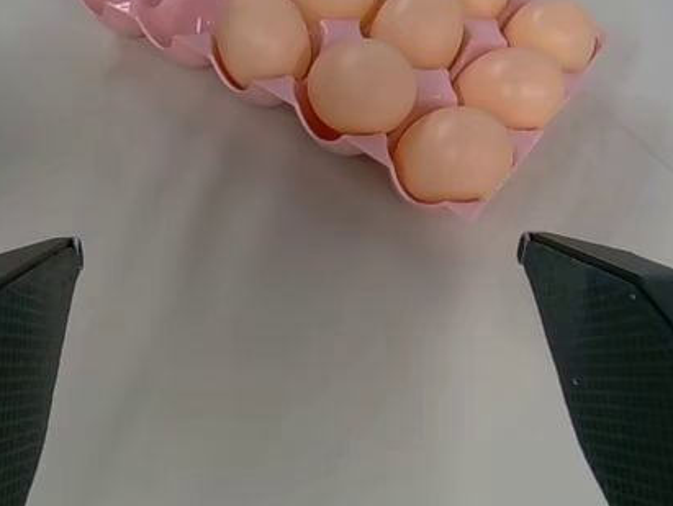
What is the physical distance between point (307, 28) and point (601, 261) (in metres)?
0.207

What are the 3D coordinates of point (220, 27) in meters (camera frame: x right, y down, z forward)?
(-0.048, -0.093, 0.257)

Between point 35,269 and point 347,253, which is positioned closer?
point 35,269

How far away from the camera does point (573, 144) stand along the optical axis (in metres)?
0.291

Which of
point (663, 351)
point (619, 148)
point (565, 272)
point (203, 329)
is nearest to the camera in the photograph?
point (663, 351)

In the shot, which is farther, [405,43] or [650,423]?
[405,43]

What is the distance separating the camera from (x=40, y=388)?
3.27 inches

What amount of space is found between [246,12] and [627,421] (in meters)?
0.220

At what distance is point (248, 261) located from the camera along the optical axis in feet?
0.790

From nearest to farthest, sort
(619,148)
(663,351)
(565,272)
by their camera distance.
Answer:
1. (663,351)
2. (565,272)
3. (619,148)

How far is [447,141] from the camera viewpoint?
233 mm

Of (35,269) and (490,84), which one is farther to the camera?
(490,84)

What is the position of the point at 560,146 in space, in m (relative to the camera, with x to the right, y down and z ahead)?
(0.098, -0.047, 0.290)

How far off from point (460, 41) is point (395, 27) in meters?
0.030

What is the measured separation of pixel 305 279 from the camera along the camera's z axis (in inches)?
9.40

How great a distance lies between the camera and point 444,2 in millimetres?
268

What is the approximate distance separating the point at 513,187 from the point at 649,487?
0.689 ft

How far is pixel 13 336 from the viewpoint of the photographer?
0.239ft

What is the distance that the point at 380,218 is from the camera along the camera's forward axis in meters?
0.259

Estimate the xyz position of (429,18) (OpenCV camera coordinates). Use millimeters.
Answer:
(38, -97, 265)

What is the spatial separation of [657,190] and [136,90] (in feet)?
0.749

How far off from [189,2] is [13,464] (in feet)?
0.811

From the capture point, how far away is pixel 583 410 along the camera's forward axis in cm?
9.0
